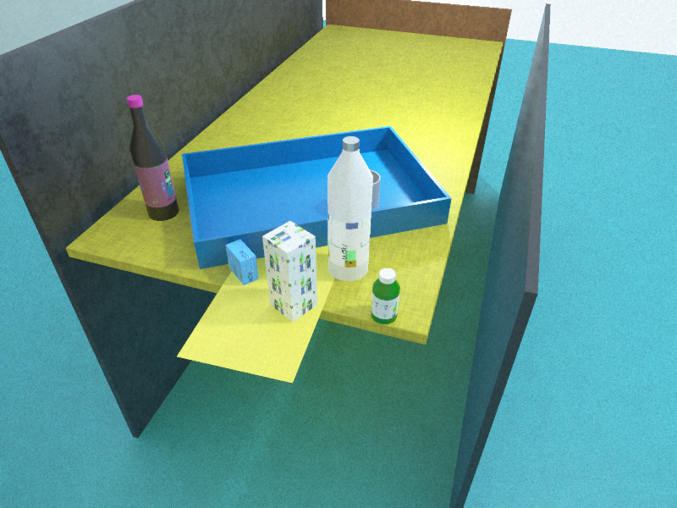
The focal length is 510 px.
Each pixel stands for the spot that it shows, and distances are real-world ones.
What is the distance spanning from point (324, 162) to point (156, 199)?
0.49 meters

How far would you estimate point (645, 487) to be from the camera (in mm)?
1595

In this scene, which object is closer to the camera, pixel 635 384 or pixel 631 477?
pixel 631 477

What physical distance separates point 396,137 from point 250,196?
0.45 metres

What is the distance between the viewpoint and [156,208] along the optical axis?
1.25 m

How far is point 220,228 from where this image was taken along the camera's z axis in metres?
1.25

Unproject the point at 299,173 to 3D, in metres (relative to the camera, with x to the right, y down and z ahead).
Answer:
(-0.110, -0.224, 1.444)

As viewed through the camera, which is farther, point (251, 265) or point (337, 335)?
point (337, 335)

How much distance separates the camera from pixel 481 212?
8.963ft

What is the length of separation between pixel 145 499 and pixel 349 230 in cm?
113.2

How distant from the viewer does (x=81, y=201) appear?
49.37 inches

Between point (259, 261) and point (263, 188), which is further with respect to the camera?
point (263, 188)

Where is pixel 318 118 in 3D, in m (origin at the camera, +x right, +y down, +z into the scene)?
(-0.067, -0.452, 1.723)

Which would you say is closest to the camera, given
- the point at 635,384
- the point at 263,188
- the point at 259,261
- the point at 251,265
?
the point at 251,265

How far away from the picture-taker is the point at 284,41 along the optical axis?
2183 mm

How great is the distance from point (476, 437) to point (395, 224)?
20.33 inches

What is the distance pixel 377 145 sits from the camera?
1.54m

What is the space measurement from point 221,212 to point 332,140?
400 millimetres

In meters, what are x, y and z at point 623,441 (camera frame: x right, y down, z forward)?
(0.948, 0.624, 1.714)

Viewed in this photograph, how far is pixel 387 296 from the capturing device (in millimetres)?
964

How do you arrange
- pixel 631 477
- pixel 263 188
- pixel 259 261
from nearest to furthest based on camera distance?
1. pixel 259 261
2. pixel 263 188
3. pixel 631 477

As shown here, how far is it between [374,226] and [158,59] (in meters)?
0.78

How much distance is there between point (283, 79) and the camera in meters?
1.99
